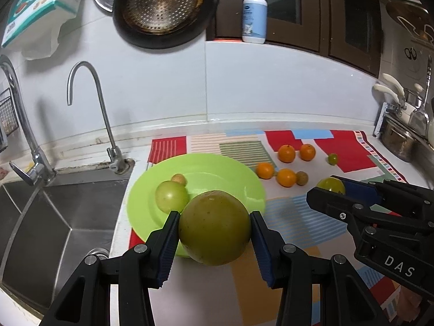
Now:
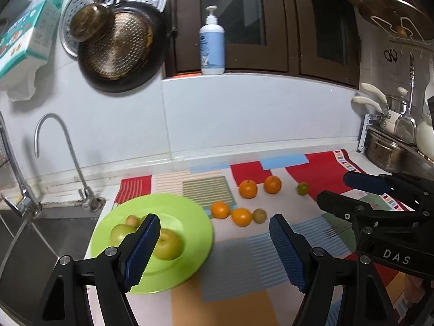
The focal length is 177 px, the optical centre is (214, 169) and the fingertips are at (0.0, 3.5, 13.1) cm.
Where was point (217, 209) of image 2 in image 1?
[263, 168]
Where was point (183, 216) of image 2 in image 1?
[230, 176]
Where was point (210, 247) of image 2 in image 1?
[263, 205]
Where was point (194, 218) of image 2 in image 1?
[241, 177]
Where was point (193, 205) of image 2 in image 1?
[239, 165]
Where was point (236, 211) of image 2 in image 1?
[281, 171]
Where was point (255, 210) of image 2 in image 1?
[297, 172]
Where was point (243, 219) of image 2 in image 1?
[289, 179]
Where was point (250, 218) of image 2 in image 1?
[295, 178]
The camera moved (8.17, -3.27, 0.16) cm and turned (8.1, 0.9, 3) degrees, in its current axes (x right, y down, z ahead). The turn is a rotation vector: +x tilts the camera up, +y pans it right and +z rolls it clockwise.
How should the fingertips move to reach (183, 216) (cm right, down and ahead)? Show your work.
Match in image 1: (230, 176)
Lens distortion: small
Without the rotation = (230, 176) rotated by (-8.1, -0.9, -3) degrees = (228, 201)
Shift in x = 228 - 183 = 45 px
Pixels from centre = 228 - 214 = 14 px
Depth = (focal length × move right - pixels from centre × move ahead) / shift = (177 × 8.17 - 14 × 0.16) / 45 = (1446.09 - 2.24) / 45 = 1443.85 / 45 = 32.1 cm
Right of the camera ≈ -5.9 cm
Down from the camera ≈ 8.8 cm
From the fingertips = (right, down, depth) - fingertips = (-5.9, 8.8, 32.1) - (0.0, 3.5, 13.1) = (-5.9, 5.3, 19.0) cm
Between the fingers? no
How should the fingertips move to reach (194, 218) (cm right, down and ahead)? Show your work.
Match in image 1: (241, 177)
Lens distortion: small
Without the rotation = (241, 177) rotated by (-8.1, -0.9, -3) degrees = (240, 201)
Shift in x = 240 - 194 = 46 px
Pixels from centre = 240 - 214 = 26 px
Depth = (focal length × move right - pixels from centre × move ahead) / shift = (177 × 8.17 - 26 × 0.16) / 46 = (1446.09 - 4.16) / 46 = 1441.93 / 46 = 31.3 cm
Right of the camera ≈ -3.8 cm
Down from the camera ≈ 8.8 cm
From the fingertips = (right, down, depth) - fingertips = (-3.8, 8.8, 31.3) - (0.0, 3.5, 13.1) = (-3.8, 5.3, 18.2) cm
Between the fingers? no
